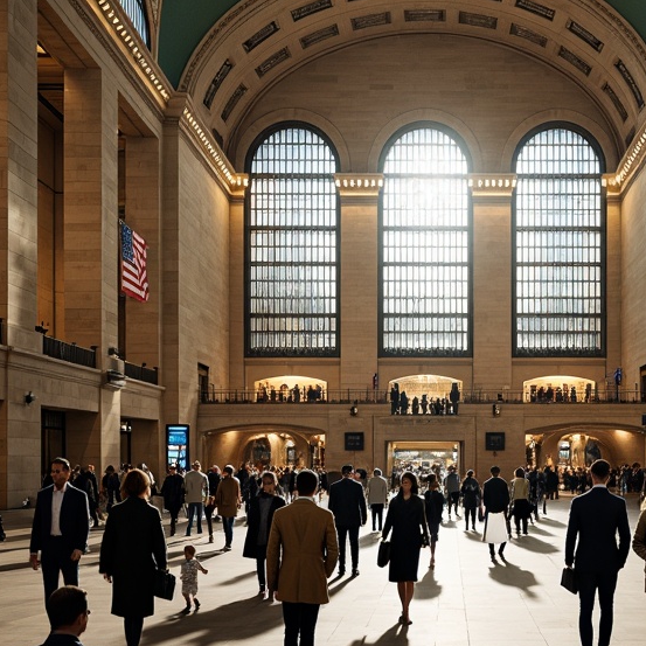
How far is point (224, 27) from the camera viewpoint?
4348 cm

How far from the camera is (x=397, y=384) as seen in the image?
53721 mm

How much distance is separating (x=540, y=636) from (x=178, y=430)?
23.3m

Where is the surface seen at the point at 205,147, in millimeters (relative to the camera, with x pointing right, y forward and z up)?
(-4585, 46474, 6845)

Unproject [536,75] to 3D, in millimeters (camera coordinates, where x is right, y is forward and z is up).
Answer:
(9621, 52423, 11168)

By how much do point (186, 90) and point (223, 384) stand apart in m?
15.0

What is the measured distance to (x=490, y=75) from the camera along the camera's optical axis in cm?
5260

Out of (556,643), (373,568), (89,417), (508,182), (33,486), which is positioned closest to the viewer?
(556,643)

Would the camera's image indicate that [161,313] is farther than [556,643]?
Yes

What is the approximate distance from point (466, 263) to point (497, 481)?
117ft

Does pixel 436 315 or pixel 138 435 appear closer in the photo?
pixel 138 435

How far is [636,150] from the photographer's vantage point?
4610 centimetres

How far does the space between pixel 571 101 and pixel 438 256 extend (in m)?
9.25

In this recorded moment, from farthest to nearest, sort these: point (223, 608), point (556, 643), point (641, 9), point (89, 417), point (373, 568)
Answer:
1. point (641, 9)
2. point (89, 417)
3. point (373, 568)
4. point (223, 608)
5. point (556, 643)

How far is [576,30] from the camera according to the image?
4654 cm

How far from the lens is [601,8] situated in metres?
42.9

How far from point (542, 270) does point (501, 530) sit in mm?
36621

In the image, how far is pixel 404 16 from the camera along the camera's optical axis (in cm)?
5063

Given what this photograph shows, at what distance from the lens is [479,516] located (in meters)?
29.3

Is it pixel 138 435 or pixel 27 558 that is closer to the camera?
pixel 27 558

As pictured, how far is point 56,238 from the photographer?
132ft

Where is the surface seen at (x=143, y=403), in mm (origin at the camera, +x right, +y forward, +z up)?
(-5923, 40118, -2646)

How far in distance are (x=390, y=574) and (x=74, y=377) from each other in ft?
69.3
